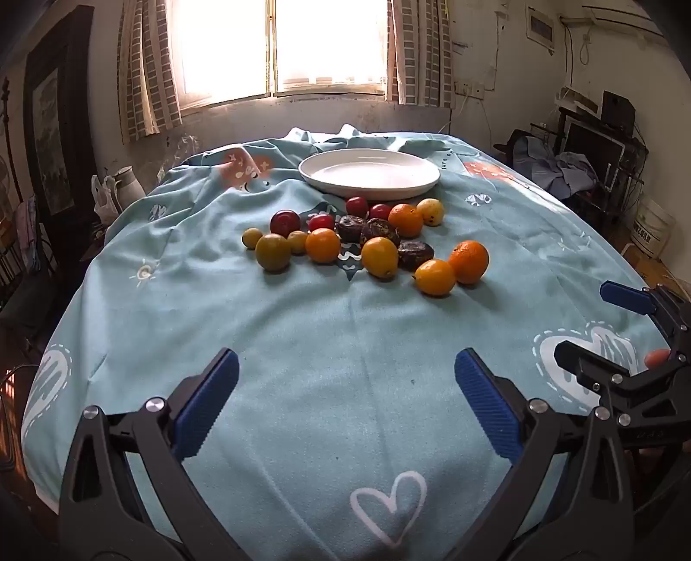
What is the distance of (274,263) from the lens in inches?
10.54

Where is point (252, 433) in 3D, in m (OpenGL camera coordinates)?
(-0.060, -0.103, -0.142)

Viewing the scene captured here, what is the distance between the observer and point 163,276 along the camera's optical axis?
0.268 m

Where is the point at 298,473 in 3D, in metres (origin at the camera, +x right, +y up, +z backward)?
(-0.027, -0.116, -0.120)

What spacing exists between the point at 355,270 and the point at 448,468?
0.204 m

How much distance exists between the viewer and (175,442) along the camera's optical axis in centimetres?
5.3

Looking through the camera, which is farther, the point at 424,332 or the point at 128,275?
the point at 128,275

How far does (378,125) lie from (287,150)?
0.853 meters

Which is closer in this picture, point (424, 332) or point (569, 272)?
point (424, 332)

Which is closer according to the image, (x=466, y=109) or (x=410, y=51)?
(x=410, y=51)

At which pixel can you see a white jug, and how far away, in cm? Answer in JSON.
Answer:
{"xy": [127, 185], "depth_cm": 72.5}

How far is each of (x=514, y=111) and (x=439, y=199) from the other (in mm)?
1394

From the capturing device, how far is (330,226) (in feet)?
1.052

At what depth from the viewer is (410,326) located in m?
0.219

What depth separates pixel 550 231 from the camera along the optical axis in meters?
0.334

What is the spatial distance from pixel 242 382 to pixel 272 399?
0.029 metres

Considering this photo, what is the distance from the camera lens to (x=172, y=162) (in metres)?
0.974

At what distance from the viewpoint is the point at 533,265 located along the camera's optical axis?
0.859 ft

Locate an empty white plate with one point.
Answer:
(341, 181)
